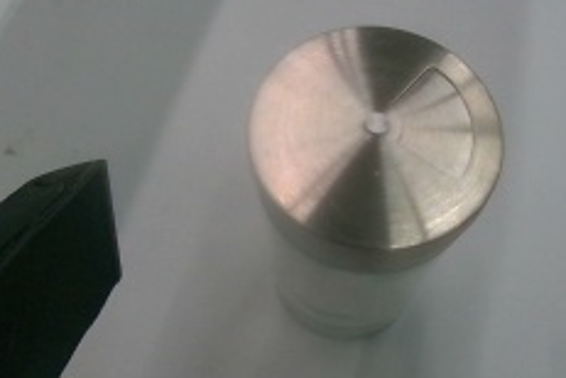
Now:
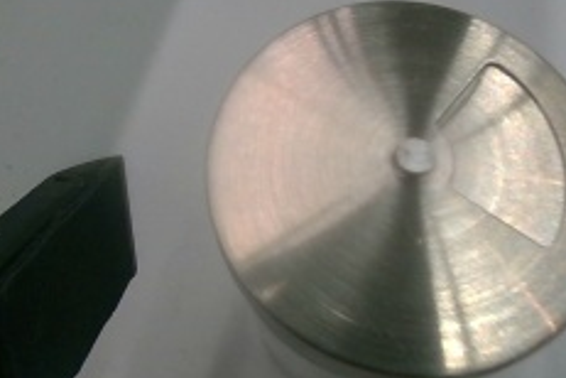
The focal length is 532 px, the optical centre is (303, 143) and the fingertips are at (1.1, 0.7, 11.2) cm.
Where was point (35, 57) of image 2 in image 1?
[95, 63]
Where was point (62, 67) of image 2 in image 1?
[117, 71]
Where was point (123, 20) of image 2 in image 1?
[167, 35]
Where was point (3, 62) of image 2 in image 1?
[69, 67]
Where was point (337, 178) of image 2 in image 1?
[328, 136]
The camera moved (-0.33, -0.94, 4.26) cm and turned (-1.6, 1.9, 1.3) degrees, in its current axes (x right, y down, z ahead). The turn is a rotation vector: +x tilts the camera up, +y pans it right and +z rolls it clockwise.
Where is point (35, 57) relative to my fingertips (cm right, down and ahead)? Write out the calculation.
Same point in image 1: (95, 63)
Lens distortion: small
With the camera's turn undone = (95, 63) rotated by (1.6, -1.9, -1.3) degrees = (71, 52)
Parallax in x = 71 - 35 = 36 px
Pixels from centre = 71 - 303 = -232 px
Depth = (focal length * move right - pixels from centre * move ahead) / parallax = (532 * (-0.33) - (-232) * 4.26) / 36 = (-175.56 - (-988.32)) / 36 = 812.76 / 36 = 22.6 cm
Right of the camera = (x - centre x) * depth / focal length = (35 - 303) * 22.6 / 532 = -11.4 cm
Down from the camera = (y - centre y) * depth / focal length = (57 - 143) * 22.6 / 532 = -3.7 cm
From the fingertips = (right, down, depth) - fingertips = (-11.4, -3.7, 22.6) - (1.1, 0.7, 11.2) = (-12.5, -4.4, 11.4) cm
Between the fingers? no
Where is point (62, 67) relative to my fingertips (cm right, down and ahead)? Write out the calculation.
Same point in image 1: (117, 71)
Lens distortion: small
With the camera's turn undone = (117, 71) rotated by (1.6, -1.9, -1.3) degrees = (94, 59)
Parallax in x = 94 - 62 = 32 px
Pixels from centre = 94 - 303 = -209 px
Depth = (focal length * move right - pixels from centre * move ahead) / parallax = (532 * (-0.33) - (-209) * 4.26) / 32 = (-175.56 - (-890.34)) / 32 = 714.78 / 32 = 22.3 cm
Right of the camera = (x - centre x) * depth / focal length = (62 - 303) * 22.3 / 532 = -10.1 cm
Down from the camera = (y - centre y) * depth / focal length = (67 - 143) * 22.3 / 532 = -3.2 cm
From the fingertips = (right, down, depth) - fingertips = (-10.1, -3.2, 22.3) - (1.1, 0.7, 11.2) = (-11.2, -3.9, 11.1) cm
Between the fingers? no
